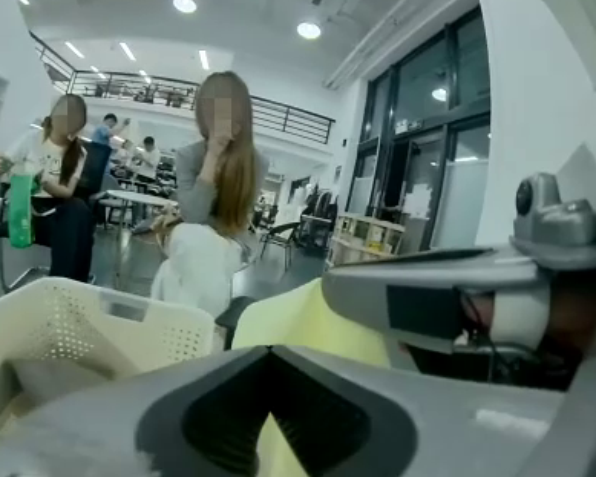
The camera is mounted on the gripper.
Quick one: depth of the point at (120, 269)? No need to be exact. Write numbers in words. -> one hundred fifty-seven centimetres
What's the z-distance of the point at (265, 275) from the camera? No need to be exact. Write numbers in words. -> two hundred sixty-seven centimetres
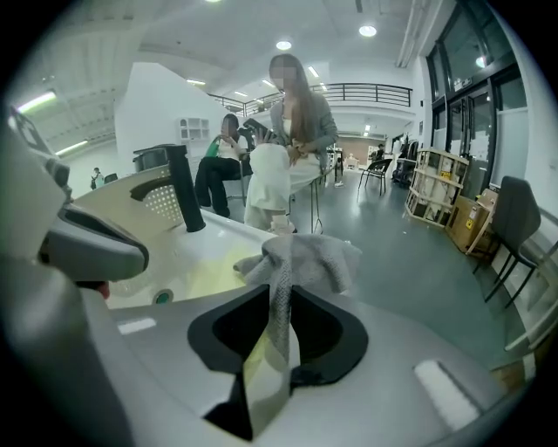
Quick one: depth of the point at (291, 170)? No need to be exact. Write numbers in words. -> seventy-three centimetres
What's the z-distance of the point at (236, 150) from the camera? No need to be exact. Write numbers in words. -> one hundred thirty centimetres
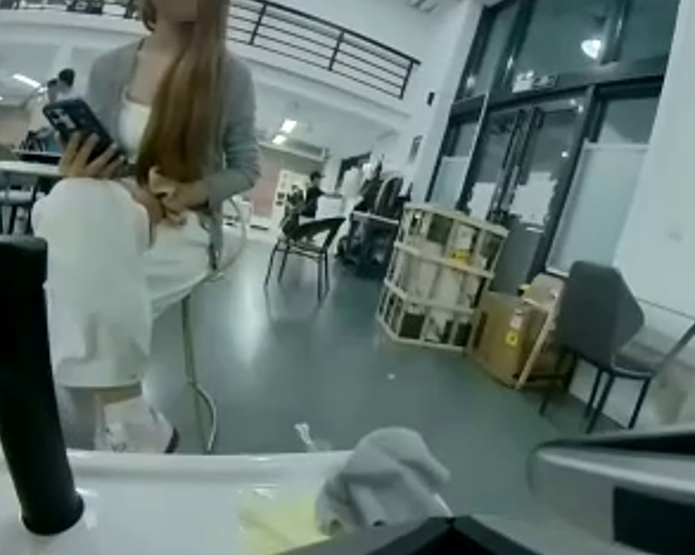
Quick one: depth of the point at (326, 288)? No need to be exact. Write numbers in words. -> three hundred thirty-two centimetres
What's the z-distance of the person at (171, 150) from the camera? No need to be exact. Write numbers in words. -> seventy-seven centimetres
